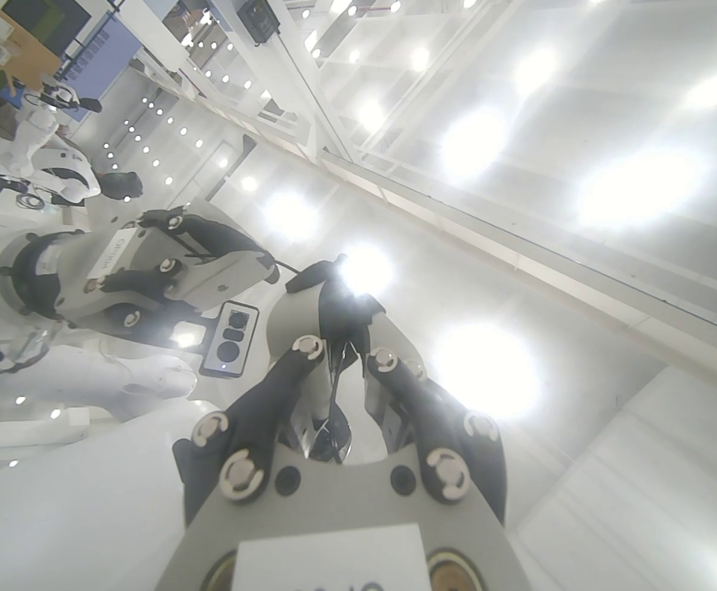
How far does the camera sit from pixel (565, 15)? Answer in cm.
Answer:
369.6 cm.
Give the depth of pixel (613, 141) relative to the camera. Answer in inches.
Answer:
132.8 in.
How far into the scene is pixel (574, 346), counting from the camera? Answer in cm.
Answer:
376.0 cm.
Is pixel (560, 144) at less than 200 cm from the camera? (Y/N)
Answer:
N.
